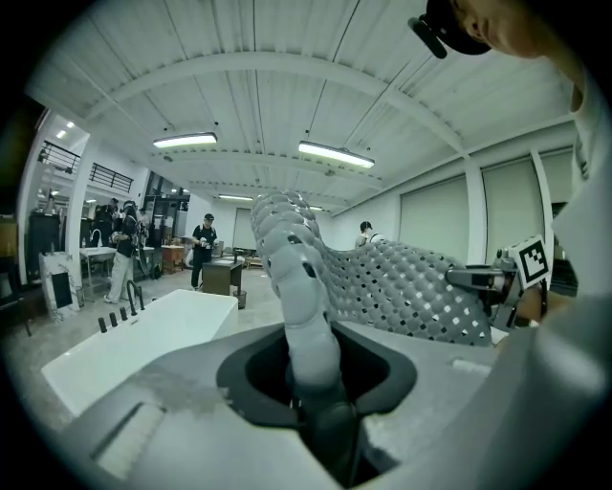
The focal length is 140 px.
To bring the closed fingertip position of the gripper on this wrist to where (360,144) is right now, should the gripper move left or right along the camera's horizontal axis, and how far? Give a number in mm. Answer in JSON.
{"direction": "right", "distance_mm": 813}

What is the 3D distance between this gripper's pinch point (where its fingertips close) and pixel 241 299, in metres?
2.48

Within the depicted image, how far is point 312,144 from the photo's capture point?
1680 mm

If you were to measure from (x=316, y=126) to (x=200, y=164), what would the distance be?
2.88 metres

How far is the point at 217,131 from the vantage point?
171.6 cm

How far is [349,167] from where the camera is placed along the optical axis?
8.526 ft

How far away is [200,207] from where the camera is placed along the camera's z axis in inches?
170.69

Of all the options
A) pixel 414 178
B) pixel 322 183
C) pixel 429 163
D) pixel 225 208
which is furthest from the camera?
pixel 225 208

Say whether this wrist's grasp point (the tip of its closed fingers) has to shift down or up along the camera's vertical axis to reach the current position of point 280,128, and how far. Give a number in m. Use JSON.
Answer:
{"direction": "up", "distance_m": 1.781}

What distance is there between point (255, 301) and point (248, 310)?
0.37m

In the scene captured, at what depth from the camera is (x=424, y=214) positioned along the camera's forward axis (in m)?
2.25

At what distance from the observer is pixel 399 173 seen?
2429 mm

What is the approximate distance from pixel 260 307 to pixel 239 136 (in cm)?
293.8

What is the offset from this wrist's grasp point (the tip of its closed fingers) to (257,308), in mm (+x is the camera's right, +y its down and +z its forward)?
(-876, 1025, 2201)

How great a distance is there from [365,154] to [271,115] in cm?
161.3

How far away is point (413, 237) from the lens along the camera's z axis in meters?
2.45

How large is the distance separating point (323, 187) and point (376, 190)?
139.6 cm

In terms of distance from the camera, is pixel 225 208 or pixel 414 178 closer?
pixel 414 178

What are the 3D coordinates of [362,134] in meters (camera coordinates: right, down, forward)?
(0.780, -1.591, 1.671)

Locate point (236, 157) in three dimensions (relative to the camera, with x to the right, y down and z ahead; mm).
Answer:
(-1357, -1701, 2333)

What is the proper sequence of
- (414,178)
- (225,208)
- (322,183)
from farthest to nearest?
(225,208) → (322,183) → (414,178)

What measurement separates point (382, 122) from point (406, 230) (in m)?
2.05

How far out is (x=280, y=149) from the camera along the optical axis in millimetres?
2283

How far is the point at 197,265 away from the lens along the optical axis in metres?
2.24

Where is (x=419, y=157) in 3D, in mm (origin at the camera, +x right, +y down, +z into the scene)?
(1867, -1495, 1832)

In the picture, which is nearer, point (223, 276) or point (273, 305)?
point (223, 276)
